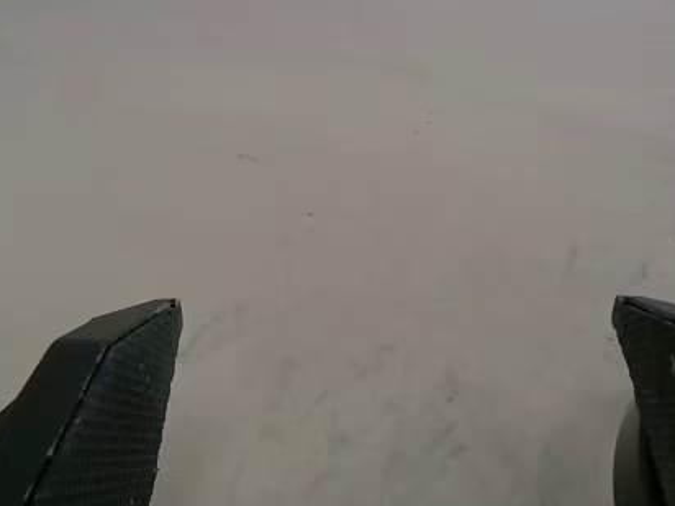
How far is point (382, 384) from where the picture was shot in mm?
163

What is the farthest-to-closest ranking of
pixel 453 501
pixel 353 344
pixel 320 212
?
pixel 320 212
pixel 353 344
pixel 453 501

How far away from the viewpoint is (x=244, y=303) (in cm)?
18.8

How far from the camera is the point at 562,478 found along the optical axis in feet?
0.458

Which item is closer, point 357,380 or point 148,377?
point 148,377

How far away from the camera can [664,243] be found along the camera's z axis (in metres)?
0.219

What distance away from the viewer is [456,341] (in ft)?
0.582

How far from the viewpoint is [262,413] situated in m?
0.153

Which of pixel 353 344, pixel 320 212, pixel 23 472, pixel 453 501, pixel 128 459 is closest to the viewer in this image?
pixel 23 472

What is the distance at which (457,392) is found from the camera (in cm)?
16.1

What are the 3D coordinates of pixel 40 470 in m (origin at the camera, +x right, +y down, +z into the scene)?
(-0.028, 0.020, 0.060)

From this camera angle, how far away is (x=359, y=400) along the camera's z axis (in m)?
0.159

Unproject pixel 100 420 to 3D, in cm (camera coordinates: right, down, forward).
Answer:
(-2.6, 1.9, 7.2)

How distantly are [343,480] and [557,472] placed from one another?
47 millimetres

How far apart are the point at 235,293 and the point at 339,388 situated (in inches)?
1.91

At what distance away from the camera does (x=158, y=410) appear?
9.4 centimetres

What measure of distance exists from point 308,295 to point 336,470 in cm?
6.4

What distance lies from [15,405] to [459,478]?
0.100m

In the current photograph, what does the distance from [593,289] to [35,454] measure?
17.4 centimetres

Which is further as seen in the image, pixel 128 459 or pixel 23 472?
pixel 128 459

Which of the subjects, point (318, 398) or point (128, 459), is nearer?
point (128, 459)

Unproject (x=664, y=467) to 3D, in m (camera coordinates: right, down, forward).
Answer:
(0.044, 0.029, 0.088)

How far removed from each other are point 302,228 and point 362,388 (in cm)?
7.9
